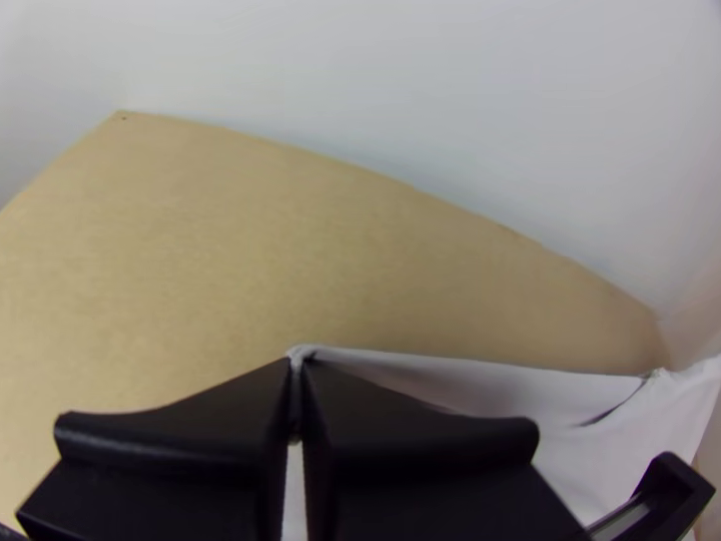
Find the depth of the spot at pixel <256, 333>.
Answer: 22.6 centimeters
What is the distance between the camera and the spot at pixel <528, 102>?
Answer: 40.4 centimeters
In this picture, how far from the camera is the spot at pixel <384, 255>?
Answer: 33.9 centimeters
